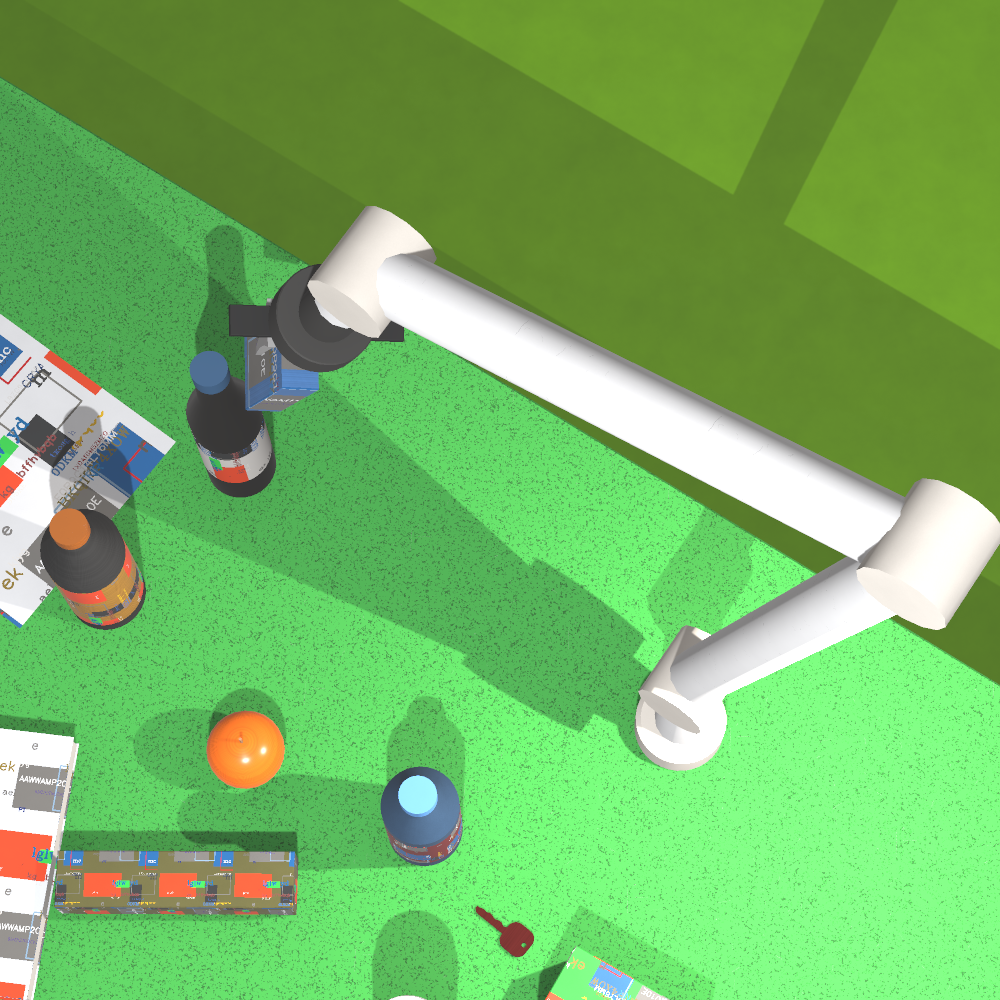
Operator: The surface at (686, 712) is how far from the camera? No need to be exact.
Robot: 1.9 meters
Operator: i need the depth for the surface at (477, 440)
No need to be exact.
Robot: 2.2 meters
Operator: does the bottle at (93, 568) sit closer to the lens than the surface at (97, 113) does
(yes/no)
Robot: yes
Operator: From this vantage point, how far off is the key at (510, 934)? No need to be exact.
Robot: 2.0 meters
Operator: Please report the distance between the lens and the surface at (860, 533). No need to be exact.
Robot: 1.4 meters
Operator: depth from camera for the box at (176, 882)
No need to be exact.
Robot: 2.0 meters
